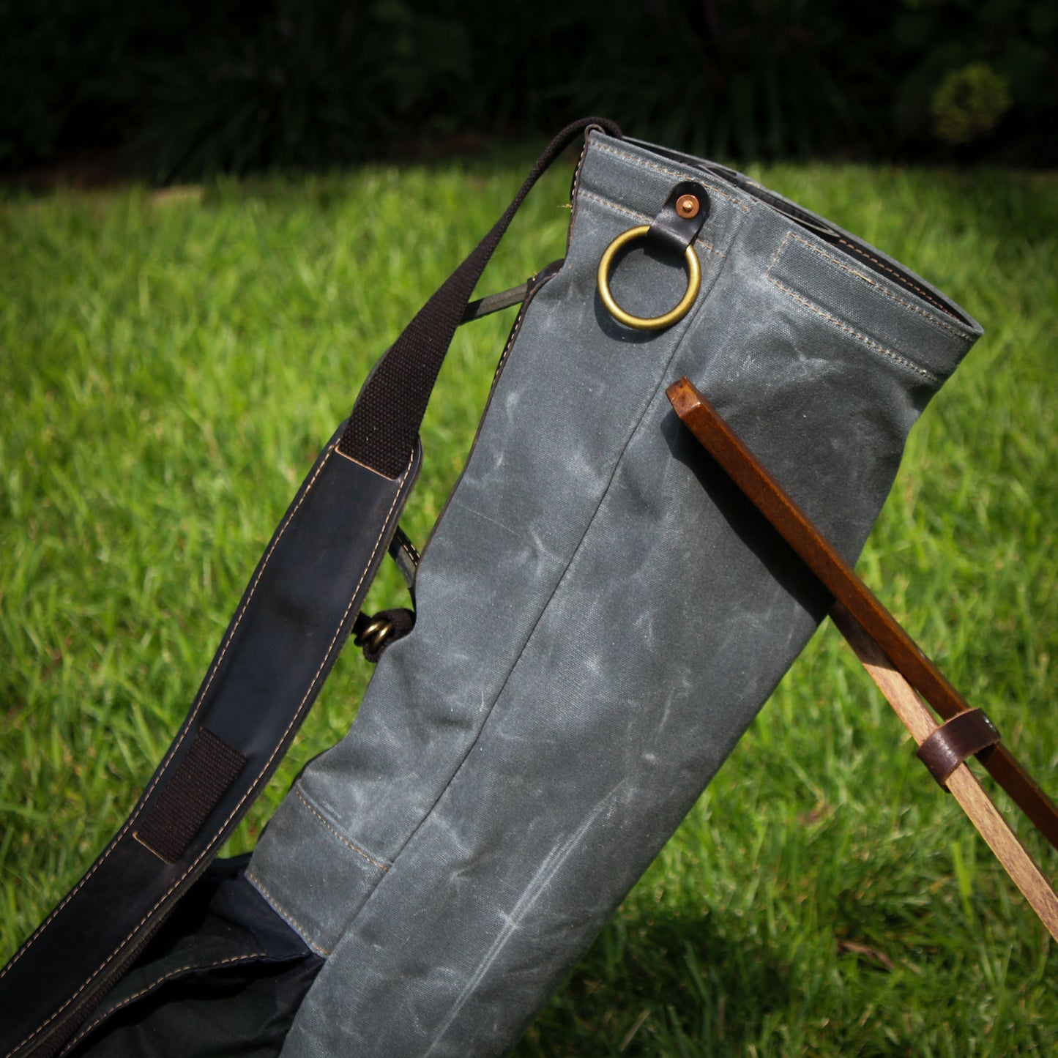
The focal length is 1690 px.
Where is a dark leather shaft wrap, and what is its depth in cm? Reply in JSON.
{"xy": [957, 743], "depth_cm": 76.8}
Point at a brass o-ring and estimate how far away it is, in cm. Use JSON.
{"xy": [643, 320], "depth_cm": 77.9}
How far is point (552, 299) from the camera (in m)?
0.82
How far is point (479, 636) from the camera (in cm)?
82.0
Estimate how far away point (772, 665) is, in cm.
83.4
